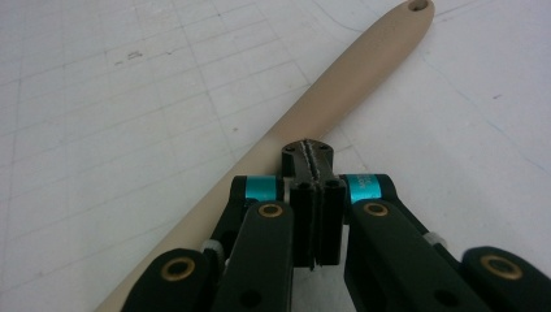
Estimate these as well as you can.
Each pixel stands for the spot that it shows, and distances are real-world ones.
line length the spot at pixel (x=133, y=202) to the spot at pixel (x=326, y=38)	12.7 centimeters
3D distance between the spot at pixel (x=194, y=120) and the spot at pixel (x=24, y=235)	8.1 centimeters
estimated 3D distance, the spot at pixel (x=480, y=211) to the spot at pixel (x=417, y=113)	4.7 centimeters
the spot at pixel (x=326, y=38) camera depth	15.5 centimeters
